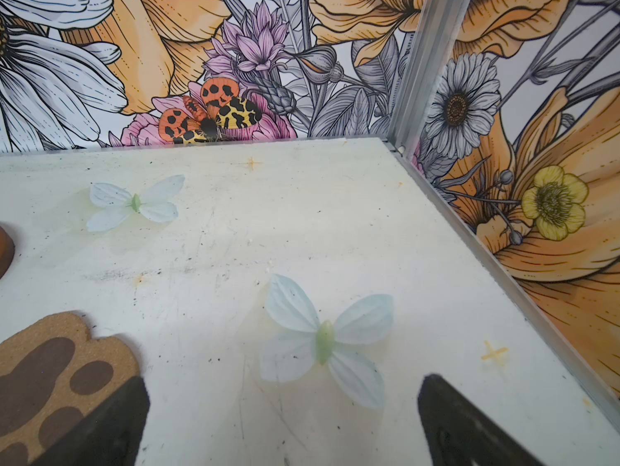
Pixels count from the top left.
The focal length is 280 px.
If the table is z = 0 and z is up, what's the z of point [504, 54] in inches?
Its height is 5.0 inches.

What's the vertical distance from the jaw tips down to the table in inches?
The tips are 3.7 inches up.

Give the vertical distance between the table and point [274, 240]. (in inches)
Its height is 0.0 inches.

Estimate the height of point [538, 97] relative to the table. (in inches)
Its height is 4.2 inches.

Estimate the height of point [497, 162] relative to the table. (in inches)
It's 1.5 inches up.

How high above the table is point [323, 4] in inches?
Its height is 5.9 inches.

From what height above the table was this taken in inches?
The camera is at 7.7 inches.

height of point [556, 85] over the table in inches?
It's 4.7 inches up.

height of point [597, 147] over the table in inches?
It's 3.7 inches up.

